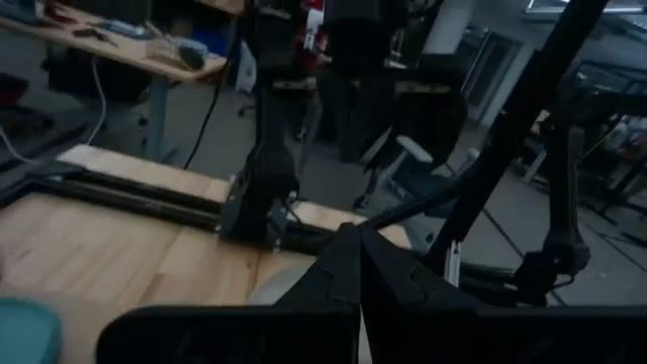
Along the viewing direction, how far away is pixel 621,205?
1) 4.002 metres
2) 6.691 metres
1)
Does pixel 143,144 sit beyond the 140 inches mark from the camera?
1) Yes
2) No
2)
